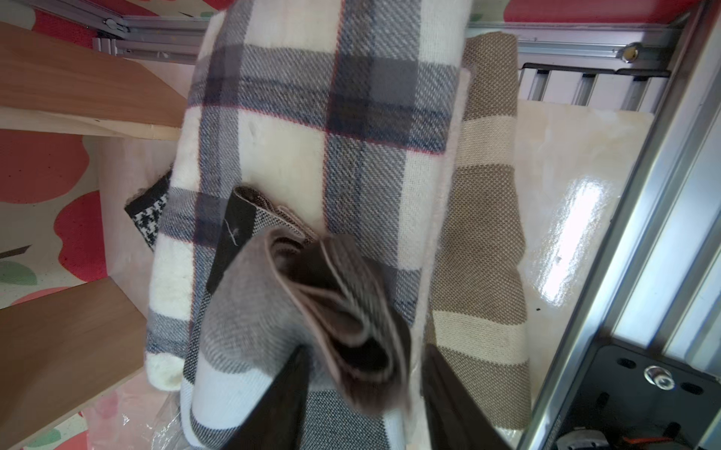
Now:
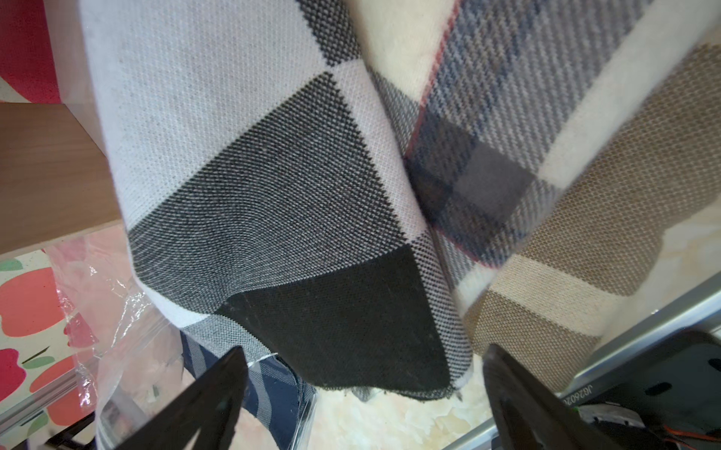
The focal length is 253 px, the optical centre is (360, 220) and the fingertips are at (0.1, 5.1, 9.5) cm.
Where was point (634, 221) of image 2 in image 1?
[488, 269]
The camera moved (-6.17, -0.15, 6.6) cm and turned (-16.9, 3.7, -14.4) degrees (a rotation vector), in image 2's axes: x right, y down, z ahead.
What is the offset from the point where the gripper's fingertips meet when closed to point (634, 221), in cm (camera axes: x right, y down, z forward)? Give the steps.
Match in image 1: (488, 269)
Lens distortion: small
With the camera's turn undone = (488, 269) rotated by (16.9, -3.7, 14.4) degrees = (459, 221)
Disparity in x = 459 − 634 = -175 px
Pixels from centre = 459 − 360 = 99 px
Depth = (focal length × move right − pixels from centre × move ahead) / disparity = (253 × (-6.17) − 99 × 6.6) / (-175) = (-1561.01 − 653.4) / (-175) = -2214.41 / (-175) = 12.7 cm
Right of the camera = (x − centre x) × depth / focal length = (634 − 360) × 12.7 / 253 = 13.8 cm
Down from the camera = (y − centre y) × depth / focal length = (221 − 220) × 12.7 / 253 = 0.1 cm
Offset = (right, down, depth) − fingertips = (13.8, 0.1, 12.7) − (0.1, 5.1, 9.5) = (13.7, -5.0, 3.2) cm
Between the fingers? no
